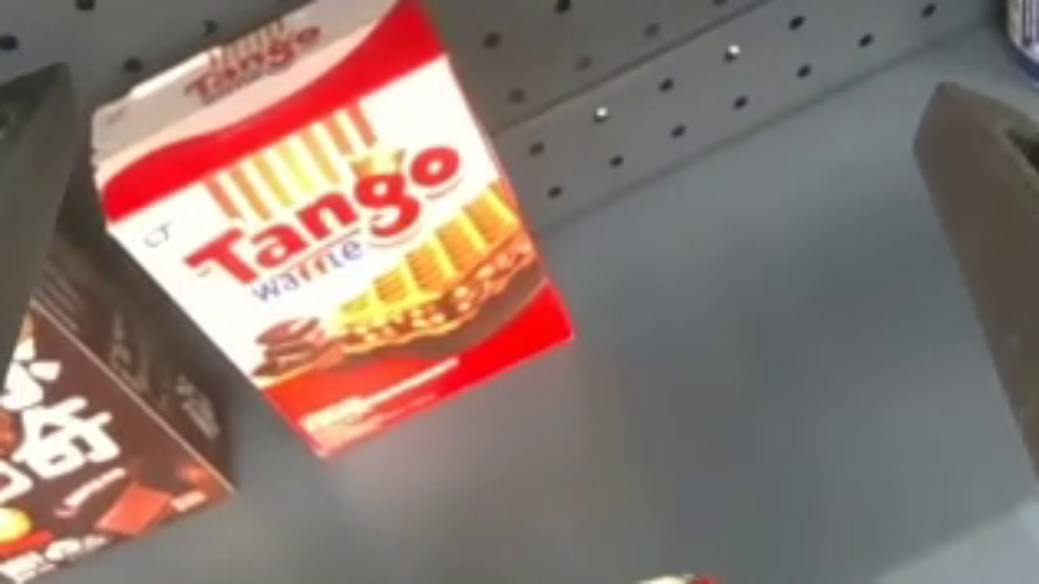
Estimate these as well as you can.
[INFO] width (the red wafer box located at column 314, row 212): 9.8 centimetres
